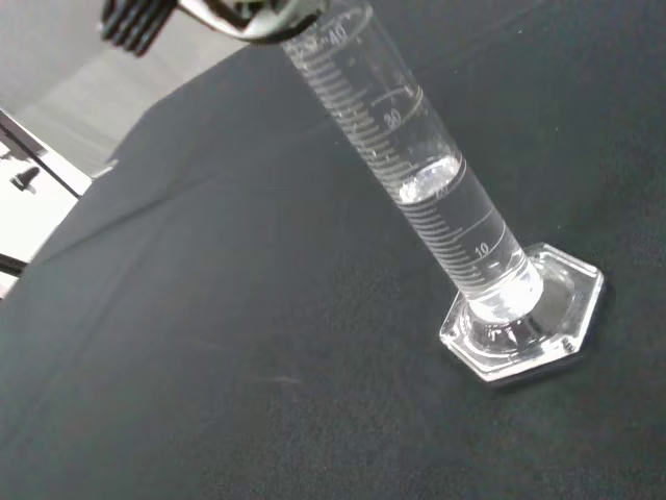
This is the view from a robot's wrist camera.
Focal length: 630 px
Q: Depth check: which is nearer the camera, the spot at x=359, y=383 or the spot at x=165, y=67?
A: the spot at x=359, y=383
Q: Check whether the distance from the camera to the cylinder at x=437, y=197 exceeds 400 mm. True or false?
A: false
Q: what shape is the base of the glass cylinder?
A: the base is a hexagon.
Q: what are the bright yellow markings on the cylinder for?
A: the markings are actually white, not yellow, and they're a scale for reading the liquid level.
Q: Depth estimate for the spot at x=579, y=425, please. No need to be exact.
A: about 198 mm
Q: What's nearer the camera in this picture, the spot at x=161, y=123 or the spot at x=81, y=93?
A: the spot at x=161, y=123
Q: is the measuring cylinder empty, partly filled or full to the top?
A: it's partly filled with a clear liquid.
